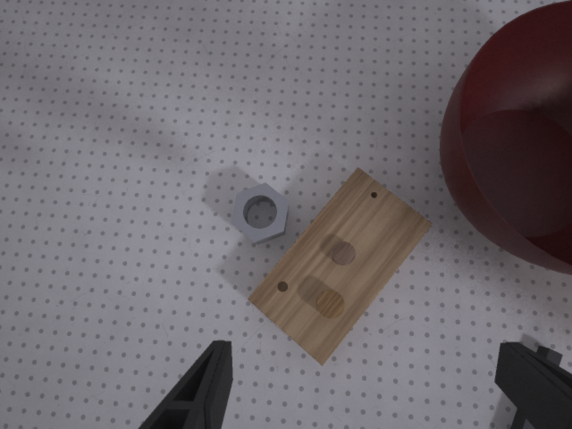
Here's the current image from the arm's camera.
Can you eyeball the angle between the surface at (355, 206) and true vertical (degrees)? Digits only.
90
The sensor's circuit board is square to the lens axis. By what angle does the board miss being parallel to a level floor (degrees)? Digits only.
11
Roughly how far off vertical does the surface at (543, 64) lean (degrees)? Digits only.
28
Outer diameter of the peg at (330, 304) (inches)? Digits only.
0.7
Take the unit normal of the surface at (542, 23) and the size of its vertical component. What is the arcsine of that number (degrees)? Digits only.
6
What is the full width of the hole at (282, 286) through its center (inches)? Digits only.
0.3
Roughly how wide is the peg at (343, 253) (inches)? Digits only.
0.6
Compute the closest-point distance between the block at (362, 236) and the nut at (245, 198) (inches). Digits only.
0.4
